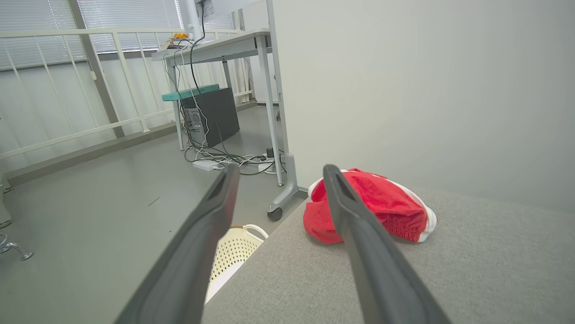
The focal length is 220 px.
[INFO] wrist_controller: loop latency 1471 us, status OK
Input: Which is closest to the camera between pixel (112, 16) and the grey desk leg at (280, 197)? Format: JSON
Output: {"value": "grey desk leg at (280, 197)"}
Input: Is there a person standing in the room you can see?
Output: No, nobody is visible.
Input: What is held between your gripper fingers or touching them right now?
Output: My gripper appears to be empty.
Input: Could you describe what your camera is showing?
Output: My two gripper fingers point toward a crumpled red and white cloth item on a grey surface beside a pale panel, with a desk, cables, a dark computer tower and a white railing in the background.
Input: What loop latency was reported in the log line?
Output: 1471 us
